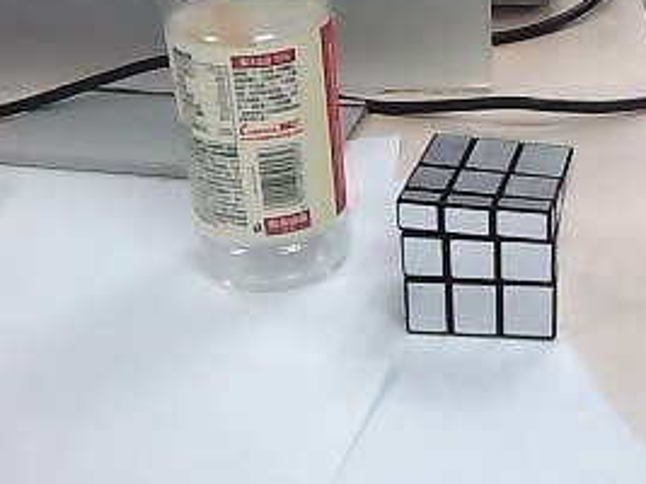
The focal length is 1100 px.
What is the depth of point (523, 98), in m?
0.604
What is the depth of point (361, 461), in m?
0.362
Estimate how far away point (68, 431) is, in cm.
37.6
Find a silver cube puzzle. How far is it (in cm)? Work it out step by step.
Pixel: (480, 199)
Edge pixels: (470, 335), (488, 140)
Apparent size = sqrt((488 - 470)^2 + (335 - 140)^2) = 196 px
Physical size: about 7.7 cm
Distance = focal length * physical size / apparent size = 1100 * 7.7 / 196 = 43.2 cm
